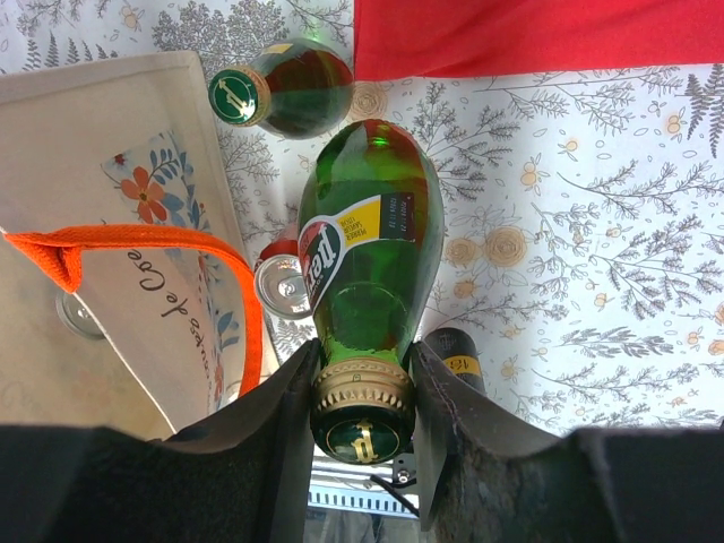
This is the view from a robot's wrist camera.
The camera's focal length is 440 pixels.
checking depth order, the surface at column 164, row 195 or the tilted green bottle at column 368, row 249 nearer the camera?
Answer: the tilted green bottle at column 368, row 249
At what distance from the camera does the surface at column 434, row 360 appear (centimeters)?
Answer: 11.0 cm
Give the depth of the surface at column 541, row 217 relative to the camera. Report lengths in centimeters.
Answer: 40.2 cm
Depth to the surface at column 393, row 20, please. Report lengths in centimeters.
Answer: 34.3 cm
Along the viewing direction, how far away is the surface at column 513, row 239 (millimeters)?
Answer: 413 mm
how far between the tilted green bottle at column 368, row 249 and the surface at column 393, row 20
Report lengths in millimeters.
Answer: 271 mm
